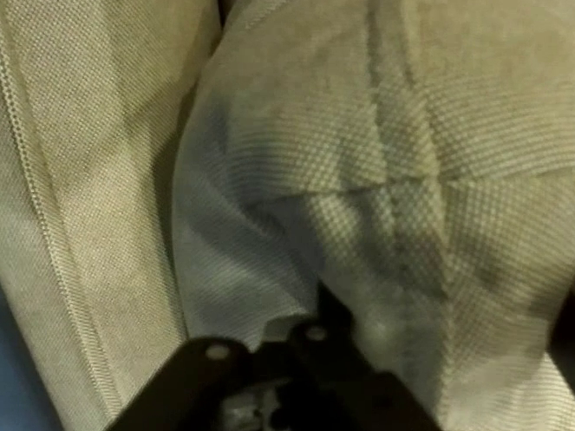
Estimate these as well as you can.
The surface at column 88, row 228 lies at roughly 27.0 centimeters from the camera.
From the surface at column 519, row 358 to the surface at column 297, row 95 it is 8.0 centimeters.
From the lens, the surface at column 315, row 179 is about 13.6 centimeters away.
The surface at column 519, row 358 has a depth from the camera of 14.7 centimeters.
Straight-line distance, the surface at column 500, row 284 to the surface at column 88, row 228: 18.6 centimeters.
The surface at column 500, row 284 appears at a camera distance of 13.6 centimeters.
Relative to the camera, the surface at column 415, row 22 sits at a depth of 14.4 centimeters.
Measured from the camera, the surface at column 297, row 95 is 14.5 centimeters away.
